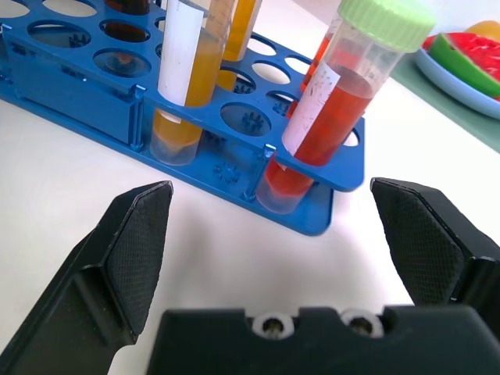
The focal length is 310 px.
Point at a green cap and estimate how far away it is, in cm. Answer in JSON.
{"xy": [400, 23], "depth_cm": 10.6}
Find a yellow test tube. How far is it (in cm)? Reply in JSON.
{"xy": [197, 23], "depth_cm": 12.6}
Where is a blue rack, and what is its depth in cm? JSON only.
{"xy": [55, 76], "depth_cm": 15.9}
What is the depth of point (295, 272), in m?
0.17
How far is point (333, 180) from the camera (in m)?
0.15
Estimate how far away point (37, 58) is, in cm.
15.7
